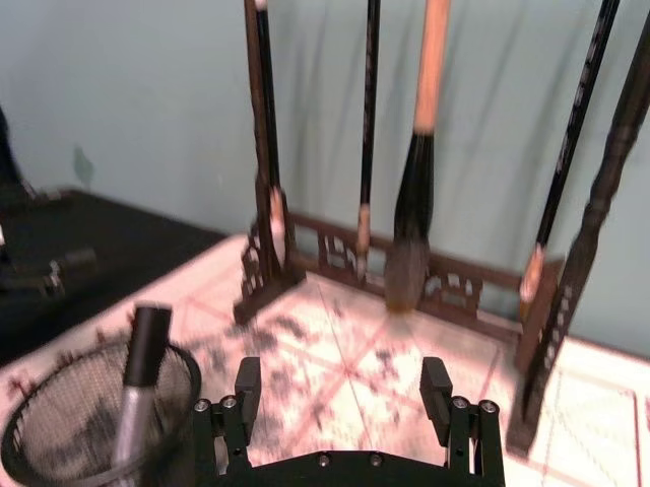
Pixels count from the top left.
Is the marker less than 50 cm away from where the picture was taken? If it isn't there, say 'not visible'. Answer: yes
